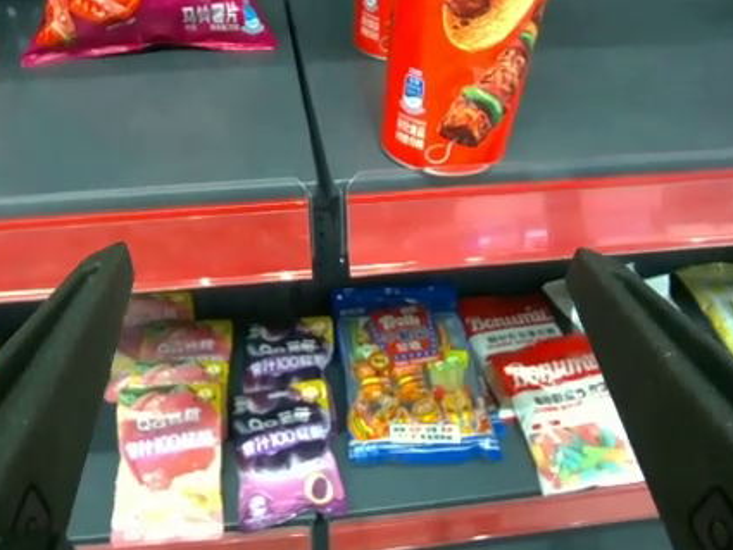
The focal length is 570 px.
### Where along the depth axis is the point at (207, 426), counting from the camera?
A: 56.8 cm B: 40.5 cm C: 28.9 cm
A

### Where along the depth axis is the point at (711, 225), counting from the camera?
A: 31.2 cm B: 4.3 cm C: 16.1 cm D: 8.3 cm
A

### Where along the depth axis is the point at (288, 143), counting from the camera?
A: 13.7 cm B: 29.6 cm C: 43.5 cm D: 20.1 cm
B

